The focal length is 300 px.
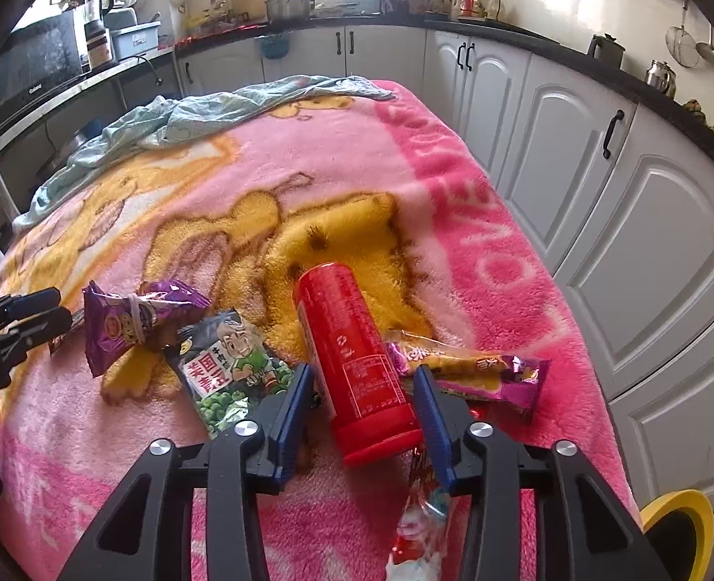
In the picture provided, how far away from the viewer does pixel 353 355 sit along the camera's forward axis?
0.368 ft

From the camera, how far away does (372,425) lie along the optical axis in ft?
0.315

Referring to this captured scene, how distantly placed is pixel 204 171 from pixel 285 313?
0.712 ft

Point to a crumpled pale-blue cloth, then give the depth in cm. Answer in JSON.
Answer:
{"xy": [212, 112], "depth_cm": 38.2}

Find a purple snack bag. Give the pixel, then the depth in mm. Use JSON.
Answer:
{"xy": [130, 320], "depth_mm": 133}

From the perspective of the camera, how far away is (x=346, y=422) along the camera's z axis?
0.100 meters

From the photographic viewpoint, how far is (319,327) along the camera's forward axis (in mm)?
124

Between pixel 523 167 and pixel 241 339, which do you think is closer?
pixel 241 339

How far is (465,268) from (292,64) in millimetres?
1515

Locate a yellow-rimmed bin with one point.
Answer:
(680, 523)

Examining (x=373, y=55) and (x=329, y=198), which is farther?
(x=373, y=55)

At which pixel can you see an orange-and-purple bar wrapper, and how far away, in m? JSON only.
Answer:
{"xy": [468, 368], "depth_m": 0.119}

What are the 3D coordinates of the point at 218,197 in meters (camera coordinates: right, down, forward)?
(-0.123, -0.083, 0.233)

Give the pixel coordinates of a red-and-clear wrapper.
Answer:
(419, 543)

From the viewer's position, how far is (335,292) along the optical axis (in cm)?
13.0

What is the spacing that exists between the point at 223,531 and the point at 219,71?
168.3 centimetres

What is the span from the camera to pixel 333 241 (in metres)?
0.186

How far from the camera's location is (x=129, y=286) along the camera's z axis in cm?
17.5

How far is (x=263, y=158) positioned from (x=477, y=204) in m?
0.211

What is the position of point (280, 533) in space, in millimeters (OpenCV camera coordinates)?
(-33, 102, 90)

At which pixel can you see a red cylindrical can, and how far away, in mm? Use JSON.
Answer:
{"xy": [354, 363], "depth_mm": 110}

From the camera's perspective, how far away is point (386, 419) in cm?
9.7

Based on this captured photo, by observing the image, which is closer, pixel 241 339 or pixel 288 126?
pixel 241 339
